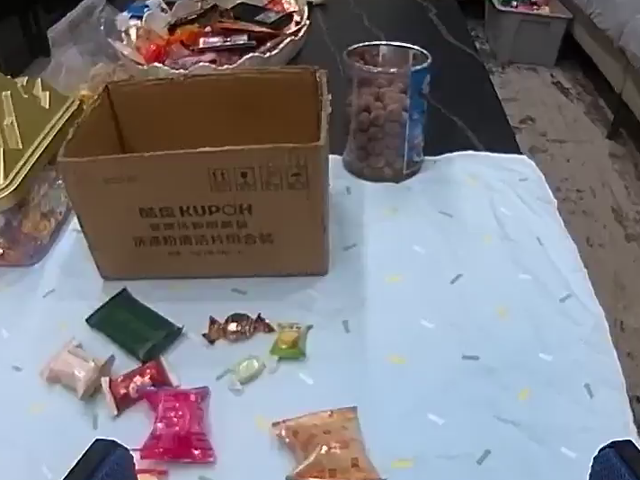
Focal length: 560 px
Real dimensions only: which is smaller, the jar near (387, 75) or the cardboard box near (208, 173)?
The jar
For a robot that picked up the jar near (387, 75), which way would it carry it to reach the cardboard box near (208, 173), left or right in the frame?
Left
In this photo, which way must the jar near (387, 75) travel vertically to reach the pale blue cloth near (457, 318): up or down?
Down
